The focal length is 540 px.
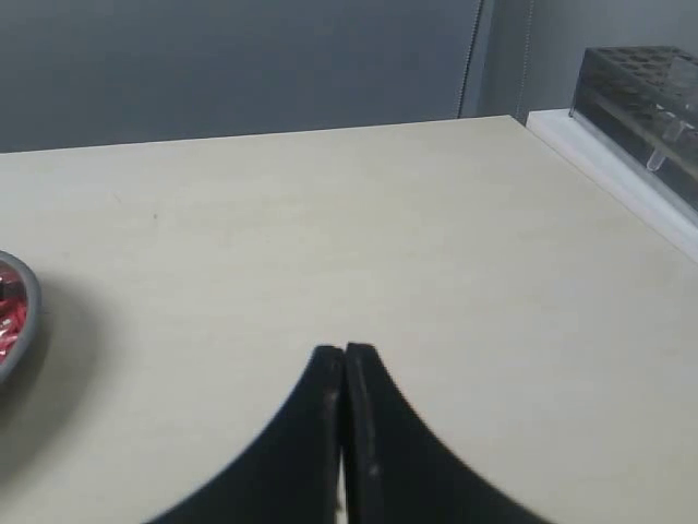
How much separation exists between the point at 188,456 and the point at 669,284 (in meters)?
0.379

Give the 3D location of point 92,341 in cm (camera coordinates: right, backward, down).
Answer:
(-17.4, -37.1, 7.0)

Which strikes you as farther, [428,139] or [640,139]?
[428,139]

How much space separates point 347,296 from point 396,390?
0.322m

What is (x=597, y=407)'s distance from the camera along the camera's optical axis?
0.334 metres

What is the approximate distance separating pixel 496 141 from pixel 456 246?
0.239 metres

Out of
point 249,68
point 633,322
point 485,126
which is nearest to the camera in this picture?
point 633,322

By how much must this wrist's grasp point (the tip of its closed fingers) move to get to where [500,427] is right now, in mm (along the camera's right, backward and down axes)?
(91, -201, 80)

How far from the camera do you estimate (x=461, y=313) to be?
40.2 centimetres

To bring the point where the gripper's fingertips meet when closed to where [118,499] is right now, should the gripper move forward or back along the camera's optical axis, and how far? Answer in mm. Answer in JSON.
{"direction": "forward", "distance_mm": 161}

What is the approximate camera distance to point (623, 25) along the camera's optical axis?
80.8 centimetres

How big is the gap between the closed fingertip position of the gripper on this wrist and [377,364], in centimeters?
1.9

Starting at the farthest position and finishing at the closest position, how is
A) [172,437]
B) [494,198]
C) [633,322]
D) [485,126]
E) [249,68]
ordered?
1. [249,68]
2. [485,126]
3. [494,198]
4. [633,322]
5. [172,437]

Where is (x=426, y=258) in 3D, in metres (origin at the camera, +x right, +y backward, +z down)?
(0.068, -0.458, 0.016)

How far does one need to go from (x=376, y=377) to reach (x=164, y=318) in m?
0.324

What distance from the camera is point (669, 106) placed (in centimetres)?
53.3

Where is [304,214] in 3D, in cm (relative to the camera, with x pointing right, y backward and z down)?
(-4.1, -51.4, -2.4)

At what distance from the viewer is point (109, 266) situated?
1.437ft

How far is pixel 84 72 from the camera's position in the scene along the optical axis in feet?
2.678

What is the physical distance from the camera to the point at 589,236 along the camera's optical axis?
49.0 centimetres

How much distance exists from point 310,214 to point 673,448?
334mm

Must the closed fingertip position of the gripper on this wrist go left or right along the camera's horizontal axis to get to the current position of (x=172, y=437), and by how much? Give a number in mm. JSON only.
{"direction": "left", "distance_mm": 100}

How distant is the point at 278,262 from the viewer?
1.477ft

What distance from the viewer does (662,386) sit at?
0.347 metres

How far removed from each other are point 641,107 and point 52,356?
589mm

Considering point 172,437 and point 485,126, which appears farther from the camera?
point 485,126
